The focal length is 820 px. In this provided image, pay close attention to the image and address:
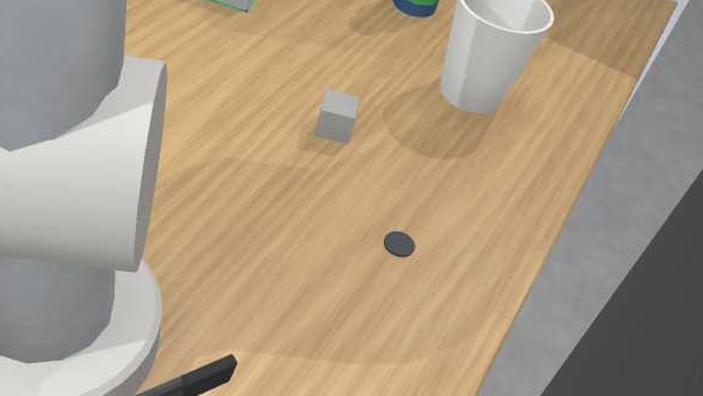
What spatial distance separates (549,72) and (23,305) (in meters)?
0.584

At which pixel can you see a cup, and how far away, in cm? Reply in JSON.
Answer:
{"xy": [488, 46], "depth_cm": 69.1}

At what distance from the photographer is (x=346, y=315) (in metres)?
0.561

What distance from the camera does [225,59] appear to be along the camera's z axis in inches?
28.64

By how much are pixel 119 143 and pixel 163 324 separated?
0.208 metres

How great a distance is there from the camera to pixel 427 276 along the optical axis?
60.2cm

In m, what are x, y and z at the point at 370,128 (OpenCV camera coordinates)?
(0.016, -0.060, 0.705)

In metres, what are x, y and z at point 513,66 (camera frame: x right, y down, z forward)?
(0.140, -0.114, 0.710)

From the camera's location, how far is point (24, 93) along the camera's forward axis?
1.049 ft

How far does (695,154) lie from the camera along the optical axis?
2332mm

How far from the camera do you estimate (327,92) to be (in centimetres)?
67.8

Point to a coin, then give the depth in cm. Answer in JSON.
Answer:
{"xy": [398, 244], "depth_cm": 61.5}

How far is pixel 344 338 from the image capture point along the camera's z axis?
0.547m

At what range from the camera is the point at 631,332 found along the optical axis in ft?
3.207
